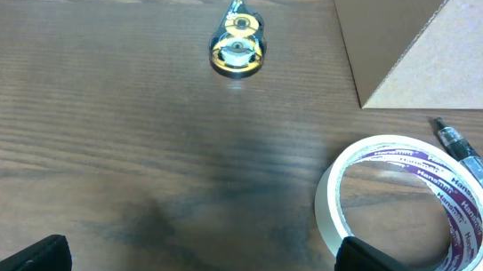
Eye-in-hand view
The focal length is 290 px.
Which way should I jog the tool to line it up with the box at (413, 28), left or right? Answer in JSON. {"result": "right"}
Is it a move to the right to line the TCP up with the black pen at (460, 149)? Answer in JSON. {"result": true}
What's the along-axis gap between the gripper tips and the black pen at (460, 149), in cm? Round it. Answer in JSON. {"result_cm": 10}
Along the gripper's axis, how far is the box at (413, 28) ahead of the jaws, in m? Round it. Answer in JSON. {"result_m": 0.10}
